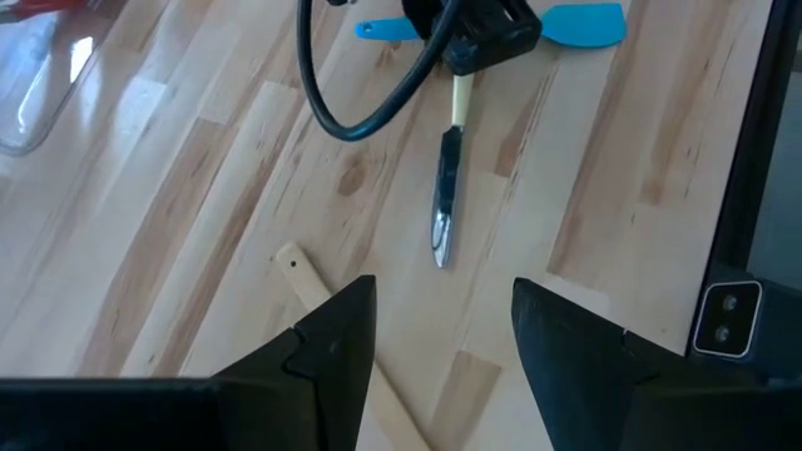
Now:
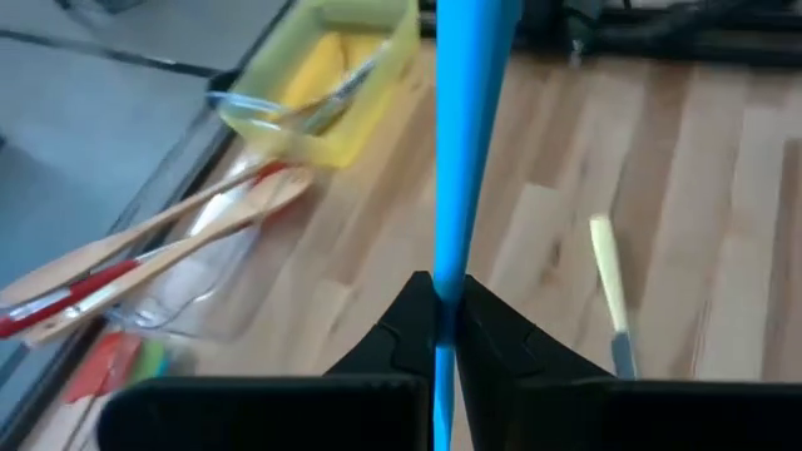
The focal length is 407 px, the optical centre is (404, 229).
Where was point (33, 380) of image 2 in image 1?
out of view
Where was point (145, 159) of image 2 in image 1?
out of view
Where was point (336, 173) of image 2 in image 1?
out of view
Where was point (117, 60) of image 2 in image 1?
out of view
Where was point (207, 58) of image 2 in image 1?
out of view
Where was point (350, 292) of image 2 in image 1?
[167, 88]
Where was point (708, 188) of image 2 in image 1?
out of view
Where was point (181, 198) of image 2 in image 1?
out of view
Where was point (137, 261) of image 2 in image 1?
out of view
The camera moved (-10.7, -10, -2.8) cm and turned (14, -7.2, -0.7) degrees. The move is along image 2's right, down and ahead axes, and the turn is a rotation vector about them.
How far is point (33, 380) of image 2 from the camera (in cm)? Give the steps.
In image 1: out of view, so can't triangulate
Estimated depth ≈ 46.4 cm
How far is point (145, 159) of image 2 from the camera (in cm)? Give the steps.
In image 1: out of view, so can't triangulate
Estimated depth ≈ 197.2 cm
